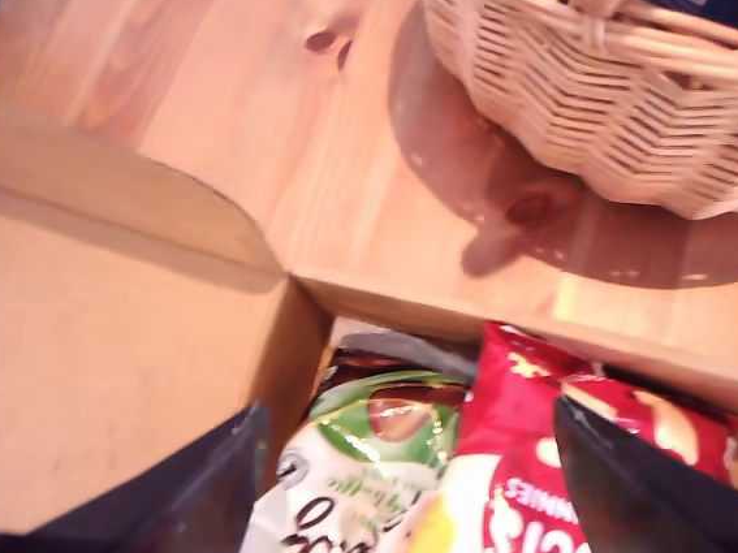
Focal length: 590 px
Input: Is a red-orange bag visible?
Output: Yes
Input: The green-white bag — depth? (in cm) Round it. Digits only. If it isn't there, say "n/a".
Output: 20
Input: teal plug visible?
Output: No
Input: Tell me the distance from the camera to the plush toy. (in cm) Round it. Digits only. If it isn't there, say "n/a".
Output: n/a
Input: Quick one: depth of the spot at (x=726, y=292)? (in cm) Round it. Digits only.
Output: 25
